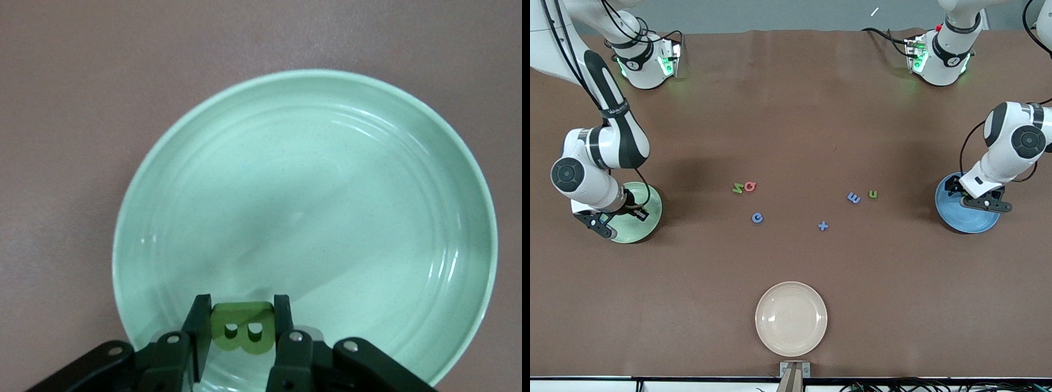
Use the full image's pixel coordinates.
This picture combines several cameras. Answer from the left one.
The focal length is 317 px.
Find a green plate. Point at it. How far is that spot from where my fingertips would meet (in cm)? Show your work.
Where the fingertips would meet: pixel (241, 312), depth ≈ 16.4 cm
Green plate: pixel (325, 180), depth ≈ 17.7 cm
Ahead = object depth - fingertip depth = 17.7 - 16.4 = 1.3 cm
Right of the fingertips ≈ 4.6 cm
Down from the fingertips ≈ -6.9 cm
Total distance = √(ahead² + right² + down²) = √(1.3² + 4.6² + (-6.9)²) = 8.4 cm
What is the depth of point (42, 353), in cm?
18.7
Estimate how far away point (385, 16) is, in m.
0.17
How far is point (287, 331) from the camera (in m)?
0.12
